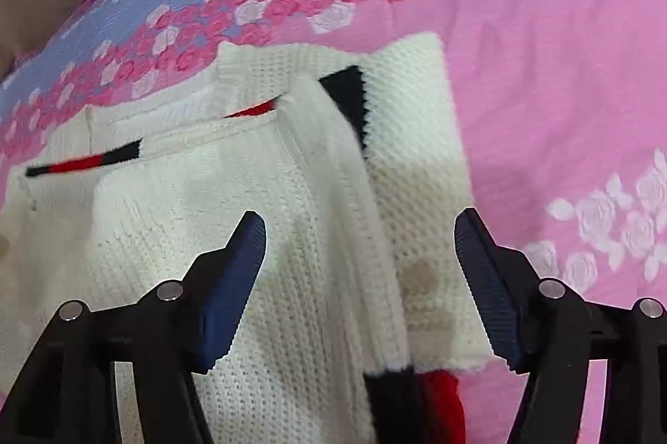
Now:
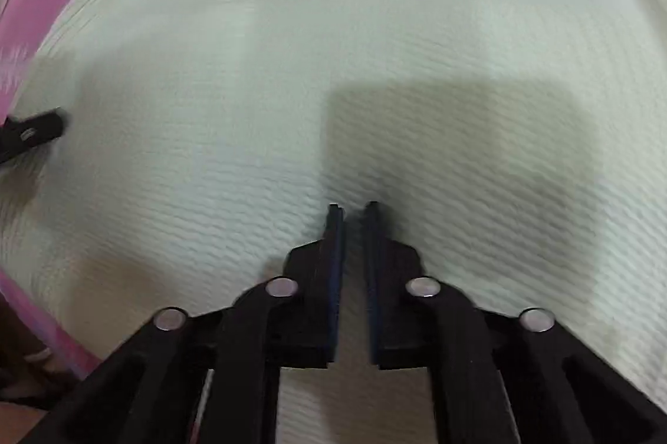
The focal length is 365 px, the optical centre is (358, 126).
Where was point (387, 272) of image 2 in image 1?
on the gripper
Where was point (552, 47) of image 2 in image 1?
hidden
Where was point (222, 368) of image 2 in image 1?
on the gripper
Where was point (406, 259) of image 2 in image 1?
on the gripper
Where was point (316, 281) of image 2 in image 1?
on the gripper
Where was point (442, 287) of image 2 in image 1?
on the gripper
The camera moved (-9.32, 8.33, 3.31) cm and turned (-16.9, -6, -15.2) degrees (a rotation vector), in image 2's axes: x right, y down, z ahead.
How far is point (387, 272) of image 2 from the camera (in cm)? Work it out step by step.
In image 1: it moves with the camera, so can't triangulate
Depth ≈ 8.9 cm
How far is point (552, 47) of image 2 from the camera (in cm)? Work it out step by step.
In image 1: hidden, so can't triangulate
Depth ≈ 14.1 cm
